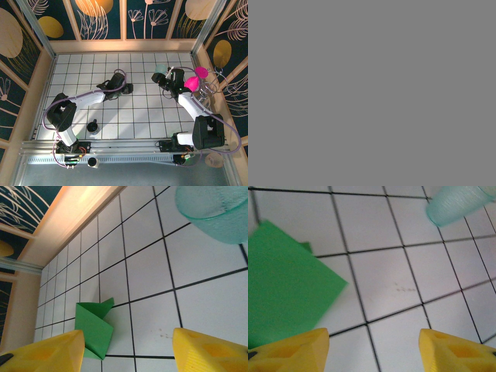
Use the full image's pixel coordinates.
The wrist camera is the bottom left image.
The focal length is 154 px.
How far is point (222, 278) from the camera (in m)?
0.199
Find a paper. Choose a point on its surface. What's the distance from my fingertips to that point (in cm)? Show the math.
Where the fingertips would meet: pixel (127, 337), depth ~ 9.3 cm
Paper: pixel (94, 327), depth ~ 31.6 cm
Ahead = object depth - fingertip depth = 31.6 - 9.3 = 22.3 cm
Right of the fingertips ~ -6.3 cm
Down from the fingertips ~ 6.3 cm
Distance = sqrt(ahead**2 + right**2 + down**2) = sqrt(22.3**2 + (-6.3)**2 + 6.3**2) = 24.0 cm
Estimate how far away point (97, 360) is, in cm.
34.7
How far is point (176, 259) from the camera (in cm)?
25.3
